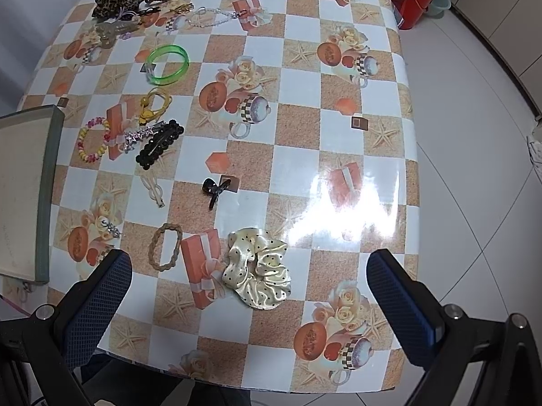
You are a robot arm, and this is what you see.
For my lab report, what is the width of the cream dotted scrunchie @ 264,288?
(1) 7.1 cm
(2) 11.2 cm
(1)
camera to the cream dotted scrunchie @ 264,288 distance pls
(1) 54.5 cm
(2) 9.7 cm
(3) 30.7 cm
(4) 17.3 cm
(3)
